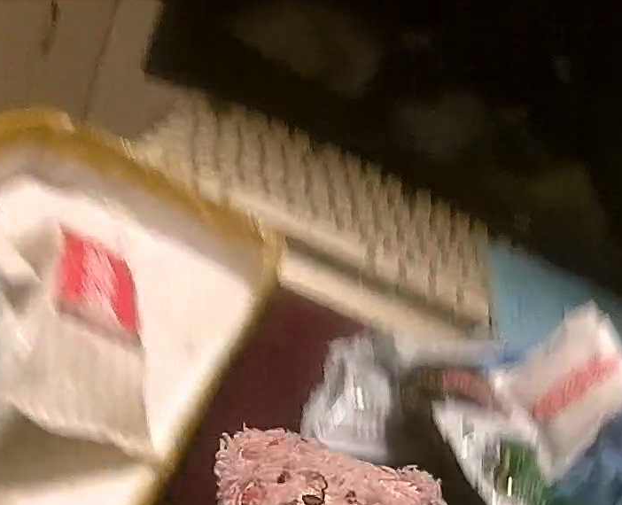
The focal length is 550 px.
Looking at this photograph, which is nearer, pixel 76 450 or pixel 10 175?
pixel 76 450

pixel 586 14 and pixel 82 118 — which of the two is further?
pixel 82 118

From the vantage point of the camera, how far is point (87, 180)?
0.331m

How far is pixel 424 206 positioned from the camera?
45.9cm

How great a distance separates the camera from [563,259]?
0.473 meters

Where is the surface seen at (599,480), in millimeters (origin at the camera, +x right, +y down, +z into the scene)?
(136, 100, 213)

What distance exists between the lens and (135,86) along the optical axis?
1648 millimetres

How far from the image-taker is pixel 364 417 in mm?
239

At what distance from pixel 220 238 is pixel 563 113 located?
0.298 metres

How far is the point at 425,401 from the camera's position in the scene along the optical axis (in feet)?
0.757

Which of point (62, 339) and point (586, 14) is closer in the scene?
point (62, 339)

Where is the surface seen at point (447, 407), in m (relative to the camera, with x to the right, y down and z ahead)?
(0.060, 0.066, 0.226)

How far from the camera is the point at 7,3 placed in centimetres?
105.3

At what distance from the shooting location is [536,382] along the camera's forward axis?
0.272m

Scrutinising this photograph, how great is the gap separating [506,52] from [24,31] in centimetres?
122.5

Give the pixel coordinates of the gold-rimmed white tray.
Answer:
(187, 396)

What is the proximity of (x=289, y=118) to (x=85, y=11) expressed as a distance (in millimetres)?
1283

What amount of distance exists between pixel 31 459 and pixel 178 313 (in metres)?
0.122
